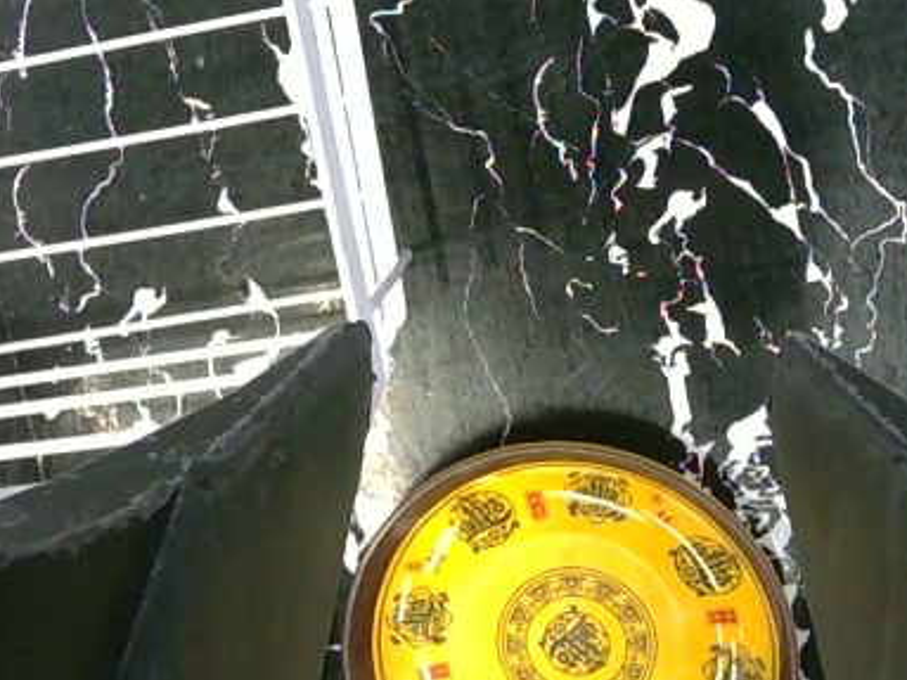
**How far are the pincers' tips from the yellow plate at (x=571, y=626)?
A: 204 mm
B: 73 mm
C: 122 mm**
A

